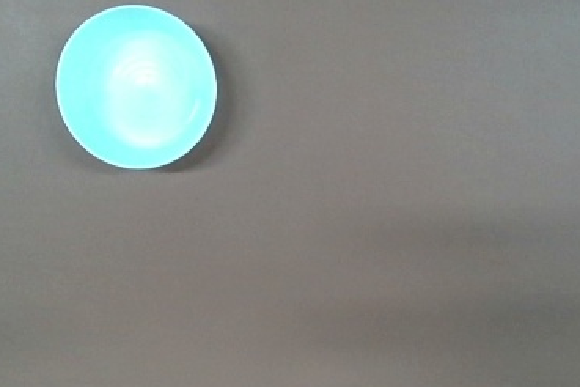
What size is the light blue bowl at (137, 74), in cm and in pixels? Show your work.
True size ≈ 12.2 cm
Edge pixels: (78, 28), (194, 145)
Apparent size = √((194 - 78)² + (145 - 28)²) = 165 px
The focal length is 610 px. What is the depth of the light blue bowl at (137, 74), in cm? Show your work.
Depth = focal length × true size / apparent size = 610 × 12.2 / 165 = 45.1 cm
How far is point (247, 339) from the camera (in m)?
0.533
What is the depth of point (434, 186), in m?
0.511
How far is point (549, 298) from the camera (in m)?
0.529
